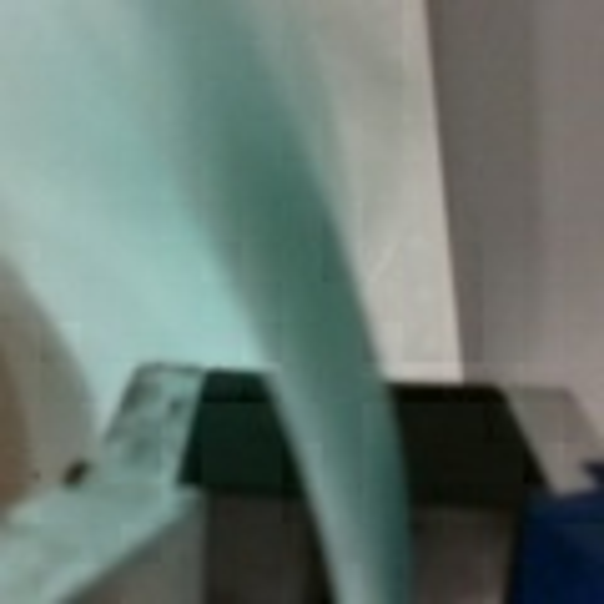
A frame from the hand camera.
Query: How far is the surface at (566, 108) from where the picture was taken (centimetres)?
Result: approximately 16.1 centimetres
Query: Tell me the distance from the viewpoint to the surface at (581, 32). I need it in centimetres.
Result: approximately 15.6 centimetres
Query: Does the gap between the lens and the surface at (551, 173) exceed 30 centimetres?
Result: no
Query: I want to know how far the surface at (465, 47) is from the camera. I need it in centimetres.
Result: approximately 16.3 centimetres
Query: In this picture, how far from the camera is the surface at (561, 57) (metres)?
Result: approximately 0.158 metres
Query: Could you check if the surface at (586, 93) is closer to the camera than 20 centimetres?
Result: yes
